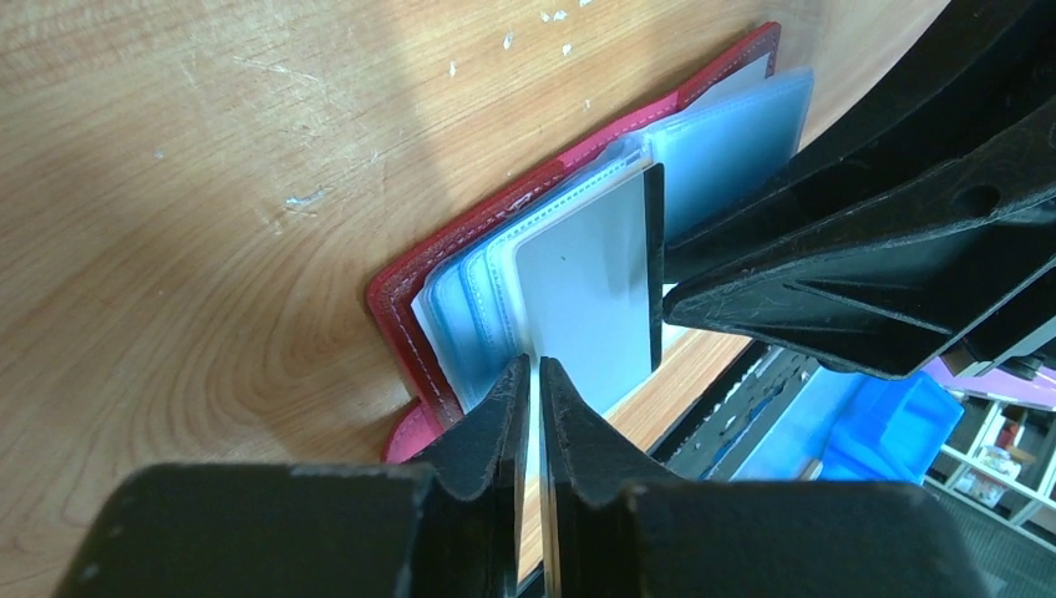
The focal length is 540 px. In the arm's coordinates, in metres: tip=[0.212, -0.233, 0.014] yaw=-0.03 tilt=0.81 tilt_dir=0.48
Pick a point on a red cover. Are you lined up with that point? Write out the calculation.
Red cover: pixel (397, 283)
Spot straight below the gripper: (508, 350)
Gap right in the image ≈ -0.034 m
Gap up in the image ≈ 0.037 m
Image right, in the arm's axes = (cos(yaw), sin(yaw)) = (cos(-0.03), sin(-0.03)) = (1.000, -0.030)
Image up, in the arm's axes = (-sin(yaw), cos(yaw)) = (0.030, 1.000)
Move = gap right × image right + gap up × image up = -0.034 × (1.000, -0.030) + 0.037 × (0.030, 1.000) = (-0.033, 0.038) m
Target = tip + move = (0.212, -0.233) + (-0.033, 0.038) = (0.179, -0.195) m
Distance to move = √((-0.033)² + 0.038²) = 0.050 m
Lined up (within 0.02 m)? 0.050 ≥ 0.02, so no
